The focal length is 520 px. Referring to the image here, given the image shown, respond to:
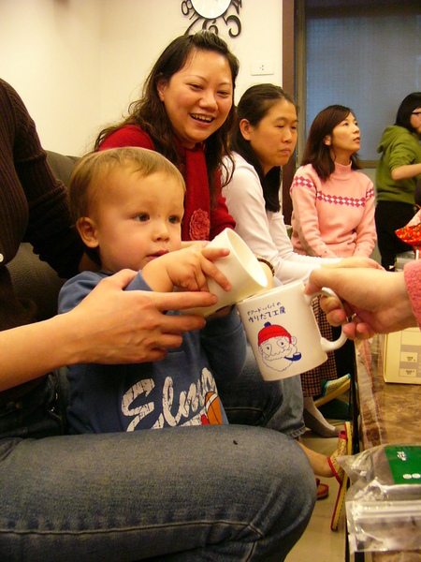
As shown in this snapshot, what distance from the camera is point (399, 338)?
1036 millimetres

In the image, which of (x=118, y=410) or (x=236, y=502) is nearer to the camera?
(x=236, y=502)

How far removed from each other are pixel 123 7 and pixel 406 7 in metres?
2.16

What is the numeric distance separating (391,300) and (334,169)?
2.07m

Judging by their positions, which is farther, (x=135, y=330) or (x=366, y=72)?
(x=366, y=72)

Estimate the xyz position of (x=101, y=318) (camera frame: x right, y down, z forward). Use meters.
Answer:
(-0.14, 0.05, 0.67)

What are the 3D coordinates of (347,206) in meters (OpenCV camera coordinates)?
(0.68, -0.37, 2.57)

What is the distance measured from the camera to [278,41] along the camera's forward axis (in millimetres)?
3152

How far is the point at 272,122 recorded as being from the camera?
197 cm

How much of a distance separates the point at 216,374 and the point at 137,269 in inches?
9.4

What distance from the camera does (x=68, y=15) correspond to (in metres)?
2.92

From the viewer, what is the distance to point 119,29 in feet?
11.0

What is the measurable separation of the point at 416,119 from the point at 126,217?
3.18 metres

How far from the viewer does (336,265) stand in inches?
35.7

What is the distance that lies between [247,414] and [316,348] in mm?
330

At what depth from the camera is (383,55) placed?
400cm

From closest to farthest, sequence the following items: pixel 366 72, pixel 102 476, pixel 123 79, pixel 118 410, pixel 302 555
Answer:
pixel 102 476 → pixel 118 410 → pixel 302 555 → pixel 123 79 → pixel 366 72

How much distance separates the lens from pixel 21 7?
2455 mm

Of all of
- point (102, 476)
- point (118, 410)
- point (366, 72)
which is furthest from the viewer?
point (366, 72)

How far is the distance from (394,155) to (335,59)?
3.81 ft

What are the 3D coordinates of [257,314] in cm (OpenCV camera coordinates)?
(7, 5, 73)

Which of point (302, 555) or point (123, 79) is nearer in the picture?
point (302, 555)

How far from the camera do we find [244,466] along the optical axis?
63cm
